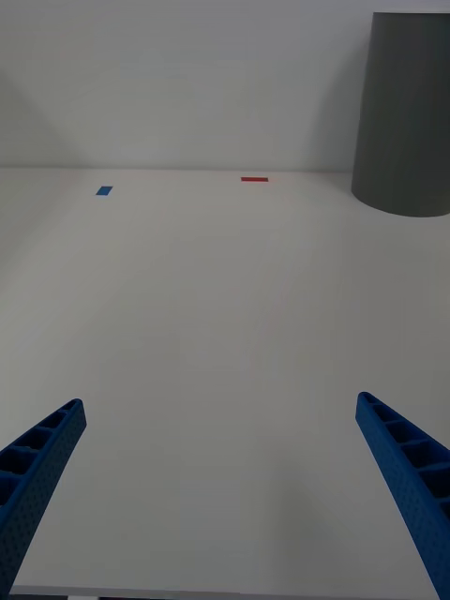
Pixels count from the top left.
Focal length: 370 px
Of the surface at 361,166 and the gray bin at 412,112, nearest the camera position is the gray bin at 412,112.
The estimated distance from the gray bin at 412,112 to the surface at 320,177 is 19.9 cm.
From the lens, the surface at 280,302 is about 35.3 cm away.
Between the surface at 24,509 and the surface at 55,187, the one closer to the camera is the surface at 24,509.
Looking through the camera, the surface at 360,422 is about 14.4 cm away.
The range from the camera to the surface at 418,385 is 27.5 cm.
